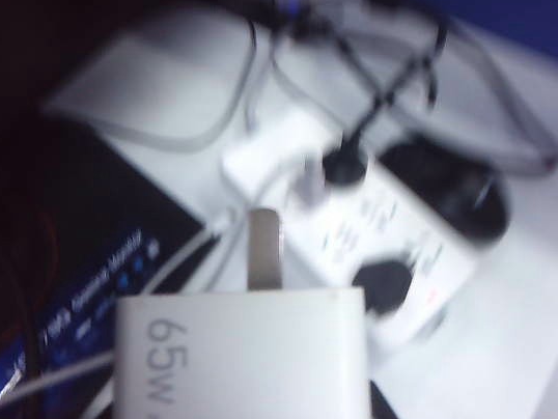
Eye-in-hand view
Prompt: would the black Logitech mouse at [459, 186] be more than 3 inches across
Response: no

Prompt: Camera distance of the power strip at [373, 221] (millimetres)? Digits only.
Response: 327

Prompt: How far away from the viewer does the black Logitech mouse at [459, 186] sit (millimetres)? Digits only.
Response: 332

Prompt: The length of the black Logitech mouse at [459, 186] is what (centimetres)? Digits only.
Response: 9.4

